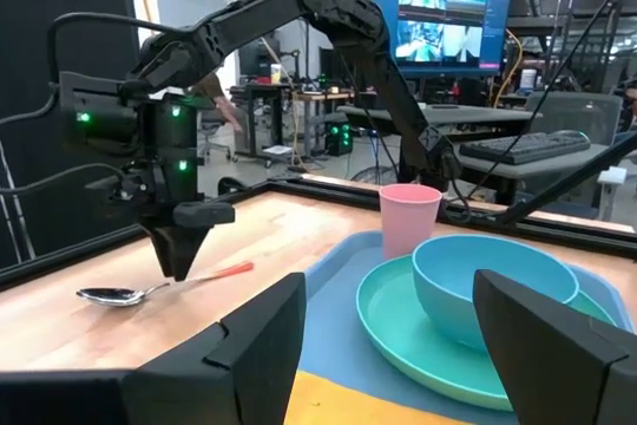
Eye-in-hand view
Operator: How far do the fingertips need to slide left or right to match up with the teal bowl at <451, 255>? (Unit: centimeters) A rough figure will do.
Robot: Right by 10 cm.
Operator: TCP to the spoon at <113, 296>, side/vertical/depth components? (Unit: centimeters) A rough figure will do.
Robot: Left by 28 cm, down by 17 cm and forward by 27 cm.
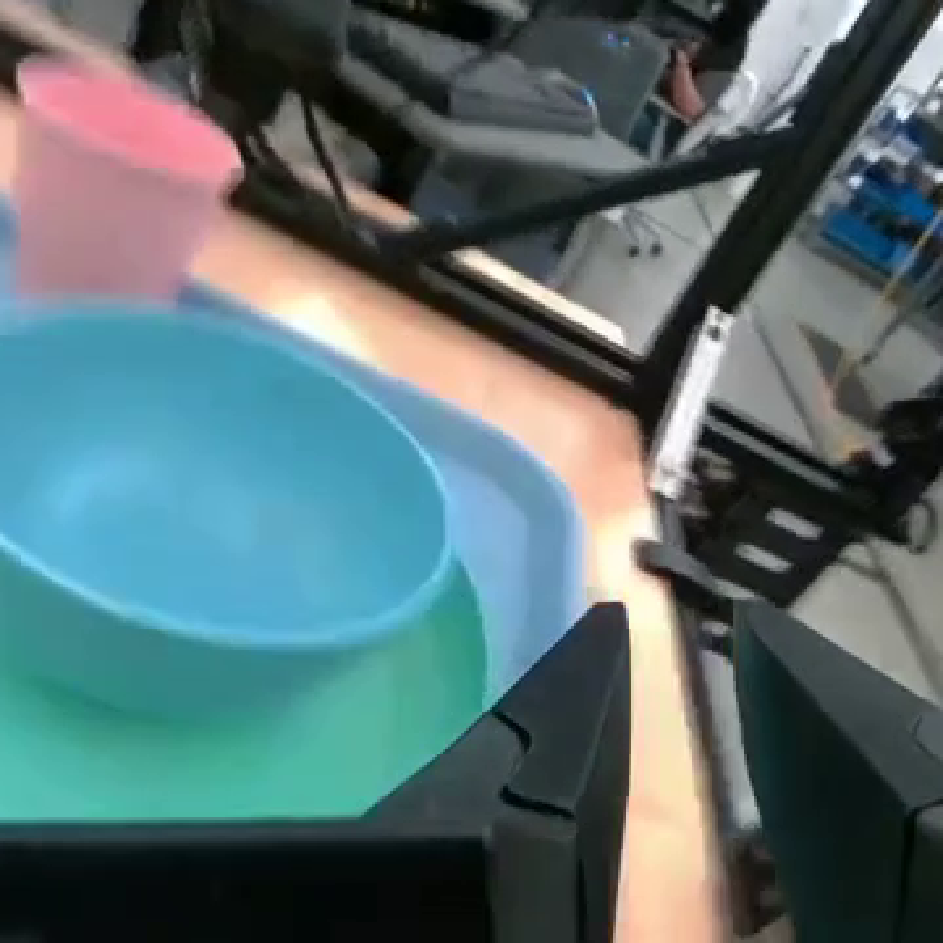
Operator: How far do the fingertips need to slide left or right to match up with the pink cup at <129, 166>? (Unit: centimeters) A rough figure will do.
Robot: Left by 19 cm.
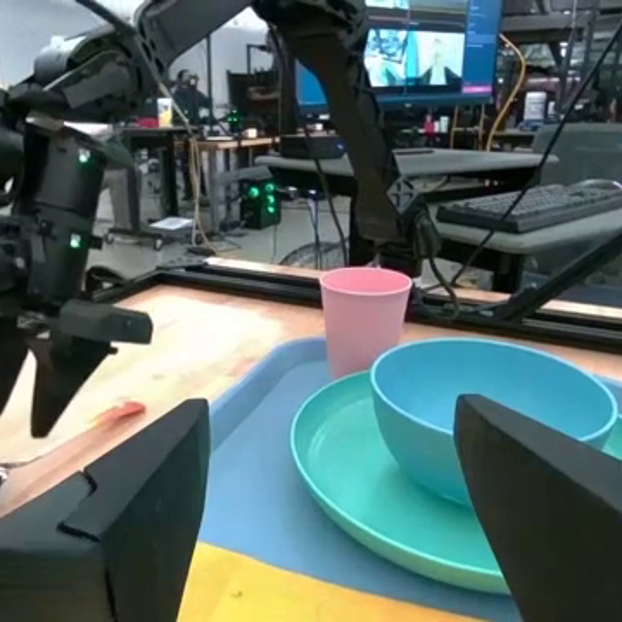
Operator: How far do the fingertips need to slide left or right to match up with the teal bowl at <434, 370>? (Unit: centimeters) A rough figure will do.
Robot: Right by 11 cm.
